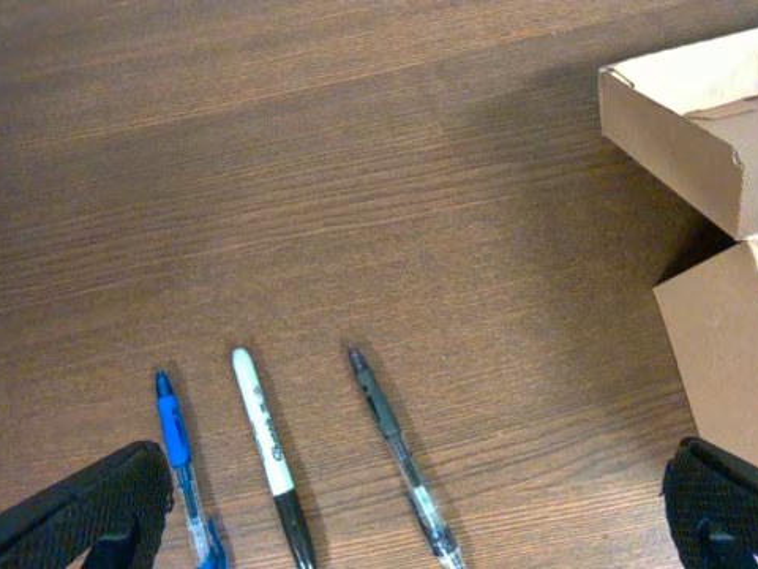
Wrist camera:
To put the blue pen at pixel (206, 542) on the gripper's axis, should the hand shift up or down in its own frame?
down
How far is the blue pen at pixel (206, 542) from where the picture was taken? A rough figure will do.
about 28 cm
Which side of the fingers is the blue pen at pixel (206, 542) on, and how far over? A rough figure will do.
left by 12 cm
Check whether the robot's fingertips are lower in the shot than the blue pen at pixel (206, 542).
no
